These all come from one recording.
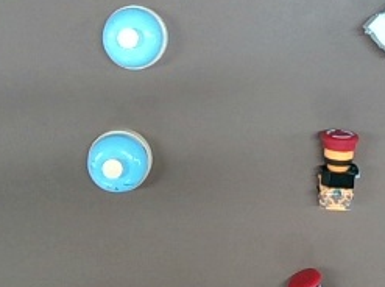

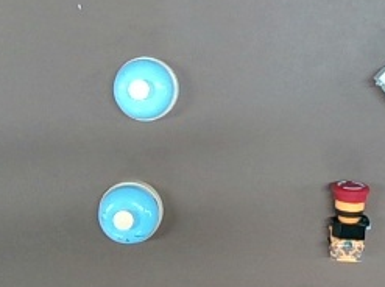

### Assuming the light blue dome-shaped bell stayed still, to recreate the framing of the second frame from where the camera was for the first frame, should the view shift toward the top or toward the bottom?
Toward the top

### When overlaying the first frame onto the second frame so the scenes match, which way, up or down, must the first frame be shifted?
Down

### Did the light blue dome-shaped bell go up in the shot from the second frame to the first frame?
Yes

